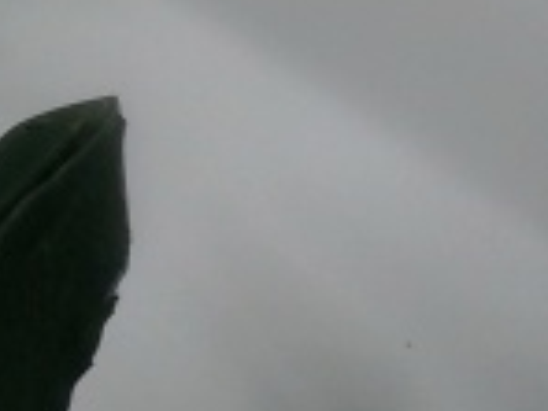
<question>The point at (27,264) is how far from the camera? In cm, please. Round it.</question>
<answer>Roughly 7 centimeters</answer>
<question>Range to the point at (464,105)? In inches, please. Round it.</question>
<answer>Roughly 9 inches</answer>
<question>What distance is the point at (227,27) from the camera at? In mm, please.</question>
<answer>Roughly 258 millimeters</answer>
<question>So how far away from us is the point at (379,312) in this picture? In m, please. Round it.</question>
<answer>Roughly 0.18 meters</answer>
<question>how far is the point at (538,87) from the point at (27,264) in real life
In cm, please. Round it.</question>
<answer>Roughly 17 centimeters</answer>
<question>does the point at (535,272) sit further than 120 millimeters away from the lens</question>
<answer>Yes</answer>
